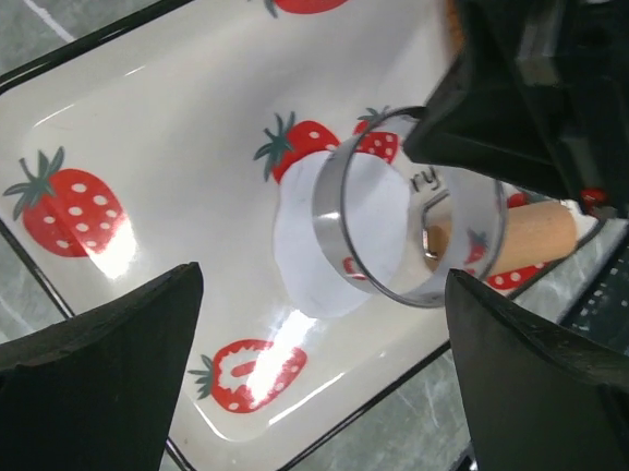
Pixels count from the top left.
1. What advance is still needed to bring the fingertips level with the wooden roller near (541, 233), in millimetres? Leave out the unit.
107
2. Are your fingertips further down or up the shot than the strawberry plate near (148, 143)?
down
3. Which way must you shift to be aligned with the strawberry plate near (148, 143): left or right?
left
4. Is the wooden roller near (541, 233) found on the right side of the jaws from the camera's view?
yes
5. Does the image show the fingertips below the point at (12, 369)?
no
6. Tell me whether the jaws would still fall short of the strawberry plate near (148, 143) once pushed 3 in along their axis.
yes
